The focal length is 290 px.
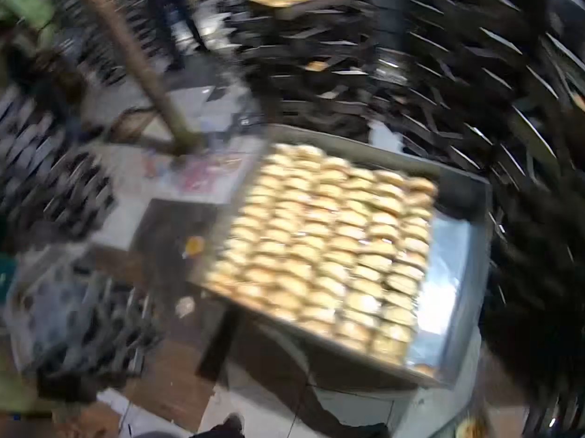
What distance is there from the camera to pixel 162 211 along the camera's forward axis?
167.6cm

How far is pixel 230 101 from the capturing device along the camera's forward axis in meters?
2.155

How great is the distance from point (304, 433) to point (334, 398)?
19.7 cm

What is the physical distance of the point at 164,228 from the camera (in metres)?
1.578

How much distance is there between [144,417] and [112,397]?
0.716 ft

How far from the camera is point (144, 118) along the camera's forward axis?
223.9cm

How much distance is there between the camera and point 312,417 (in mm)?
1024

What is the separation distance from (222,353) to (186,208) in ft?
2.899

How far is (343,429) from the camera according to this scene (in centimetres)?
97.5

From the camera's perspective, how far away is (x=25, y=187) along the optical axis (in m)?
1.059

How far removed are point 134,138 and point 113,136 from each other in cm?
24.8

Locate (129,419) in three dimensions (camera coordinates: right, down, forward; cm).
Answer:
(-73.9, 98.4, 100.0)

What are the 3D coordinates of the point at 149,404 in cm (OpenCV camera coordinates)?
(-63.6, 88.7, 104.8)

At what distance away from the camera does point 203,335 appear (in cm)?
123.3

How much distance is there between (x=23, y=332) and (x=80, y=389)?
0.416 meters

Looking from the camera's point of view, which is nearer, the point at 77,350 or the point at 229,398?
the point at 77,350

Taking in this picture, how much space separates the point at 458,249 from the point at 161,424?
53.62 inches

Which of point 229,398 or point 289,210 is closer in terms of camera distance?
point 289,210

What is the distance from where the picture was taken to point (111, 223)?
5.336 ft

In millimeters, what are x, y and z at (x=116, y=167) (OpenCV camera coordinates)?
(-1277, -405, 1847)
